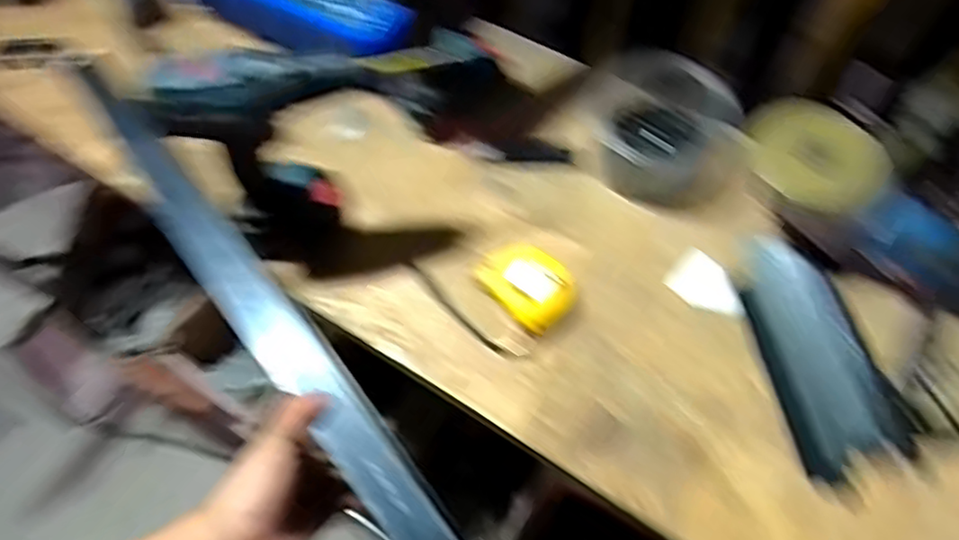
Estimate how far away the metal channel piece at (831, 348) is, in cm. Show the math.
Edge pixels: (751, 241), (843, 479)
True size ≈ 21.2 cm
Apparent size = √((843 - 751)² + (479 - 241)²) = 255 px
Focal length ≈ 670 px
Distance = focal length × true size / apparent size = 670 × 21.2 / 255 = 55.7 cm
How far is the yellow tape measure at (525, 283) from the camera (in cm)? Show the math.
Edge pixels: (495, 249), (563, 317)
True size ≈ 8.5 cm
Apparent size = √((563 - 495)² + (317 - 249)²) = 96 px
Distance = focal length × true size / apparent size = 670 × 8.5 / 96 = 59.3 cm
